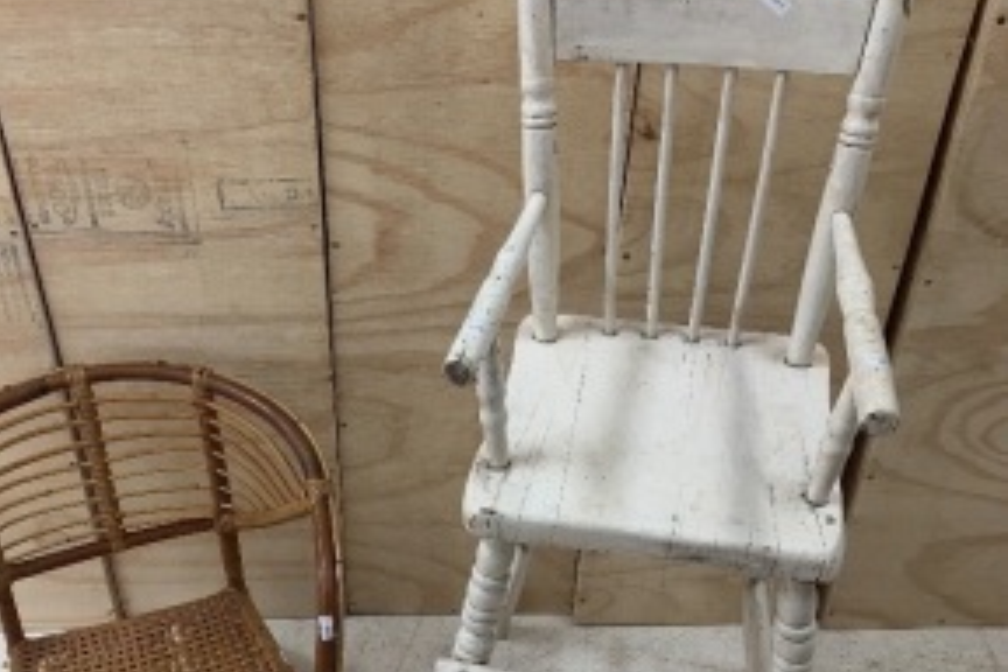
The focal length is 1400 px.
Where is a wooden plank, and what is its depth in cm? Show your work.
Position in the image: (712, 22)
Endpoints: (558, 15), (866, 29)
Apparent size = √((866 − 558)² + (29 − 15)²) = 308 px
Physical size ≈ 25.3 cm
Depth = focal length × physical size / apparent size = 1400 × 25.3 / 308 = 115.0 cm
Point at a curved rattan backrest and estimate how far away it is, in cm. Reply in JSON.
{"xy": [85, 477], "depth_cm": 145.4}
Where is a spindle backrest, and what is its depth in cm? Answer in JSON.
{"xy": [729, 50], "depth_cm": 115.9}
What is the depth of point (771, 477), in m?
1.16
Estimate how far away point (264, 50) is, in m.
1.26
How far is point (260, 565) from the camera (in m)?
1.63
